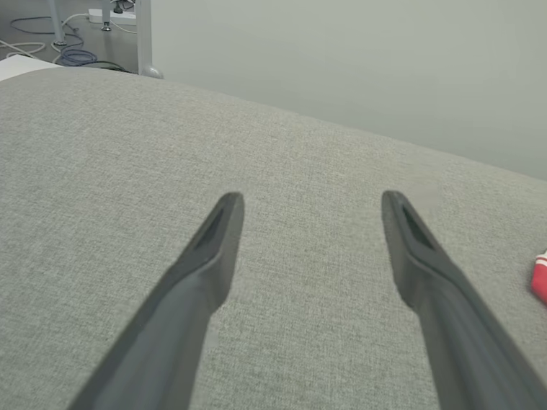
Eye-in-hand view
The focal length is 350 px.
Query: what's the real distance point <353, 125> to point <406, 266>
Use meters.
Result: Roughly 0.602 m in a straight line.
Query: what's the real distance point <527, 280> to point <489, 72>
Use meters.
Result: Roughly 0.413 m in a straight line.
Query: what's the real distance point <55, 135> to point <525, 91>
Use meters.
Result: Roughly 0.646 m in a straight line.
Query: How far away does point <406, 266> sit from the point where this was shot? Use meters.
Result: Depth: 0.081 m.
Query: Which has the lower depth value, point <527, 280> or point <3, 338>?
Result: It looks like point <3, 338> is nearer.
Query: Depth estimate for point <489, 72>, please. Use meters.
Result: 0.525 m, roughly.
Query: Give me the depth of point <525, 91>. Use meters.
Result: It's roughly 0.528 m from the lens.
